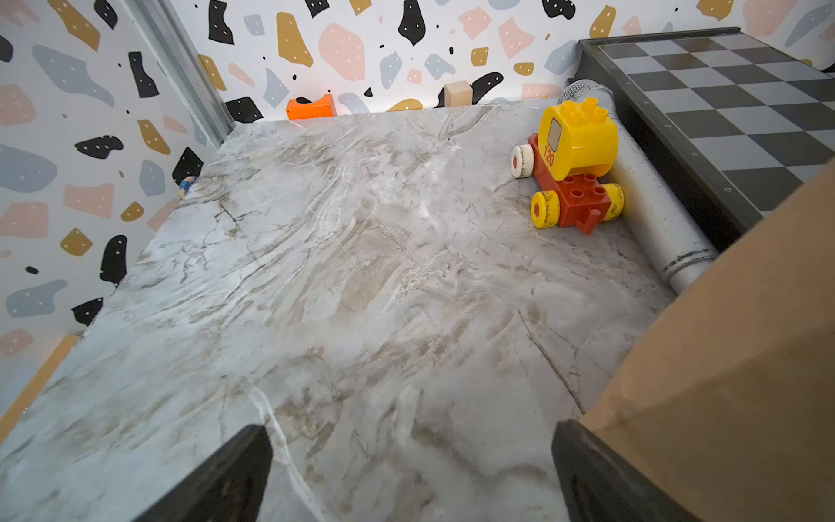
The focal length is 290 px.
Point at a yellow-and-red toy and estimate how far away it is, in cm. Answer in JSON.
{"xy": [569, 153], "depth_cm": 20.3}
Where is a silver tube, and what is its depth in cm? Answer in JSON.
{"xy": [679, 251], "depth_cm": 17.8}
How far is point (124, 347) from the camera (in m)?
0.207
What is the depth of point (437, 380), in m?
0.173
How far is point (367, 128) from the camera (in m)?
0.361
